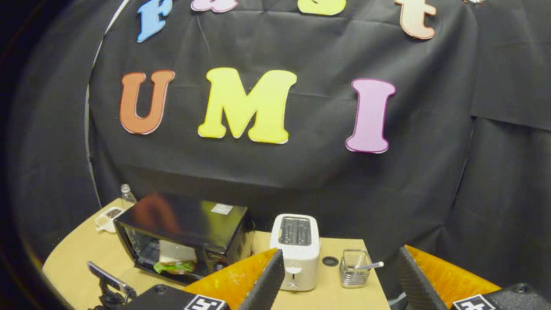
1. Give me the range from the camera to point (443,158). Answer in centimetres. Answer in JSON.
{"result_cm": 73.0}
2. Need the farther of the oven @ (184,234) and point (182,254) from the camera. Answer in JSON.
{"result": "point (182,254)"}
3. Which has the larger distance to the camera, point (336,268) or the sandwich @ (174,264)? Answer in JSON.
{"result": "point (336,268)"}
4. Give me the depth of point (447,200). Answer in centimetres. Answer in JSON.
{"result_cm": 75.2}
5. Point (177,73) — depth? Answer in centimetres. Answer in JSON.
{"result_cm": 79.8}
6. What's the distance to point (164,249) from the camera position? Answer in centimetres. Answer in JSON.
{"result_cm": 55.7}
